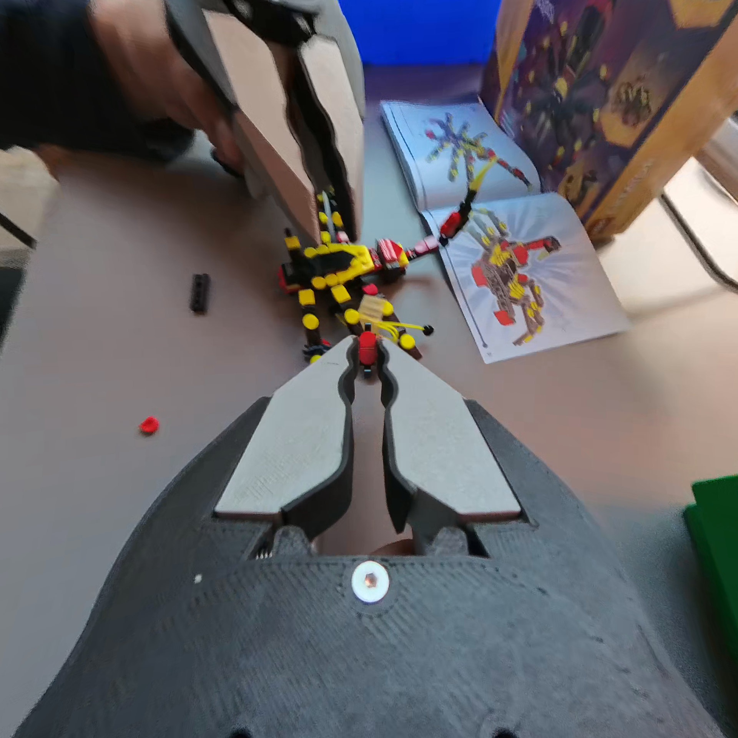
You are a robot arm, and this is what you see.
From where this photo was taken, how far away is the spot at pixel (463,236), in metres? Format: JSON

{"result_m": 0.225}

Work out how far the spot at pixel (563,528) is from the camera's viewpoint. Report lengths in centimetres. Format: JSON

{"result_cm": 6.1}

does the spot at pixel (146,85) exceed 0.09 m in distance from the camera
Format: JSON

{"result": true}

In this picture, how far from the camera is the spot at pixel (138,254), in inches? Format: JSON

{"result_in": 8.7}

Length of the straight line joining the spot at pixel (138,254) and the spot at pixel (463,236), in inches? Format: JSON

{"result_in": 9.2}

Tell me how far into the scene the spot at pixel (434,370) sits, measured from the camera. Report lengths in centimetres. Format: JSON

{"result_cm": 19.0}

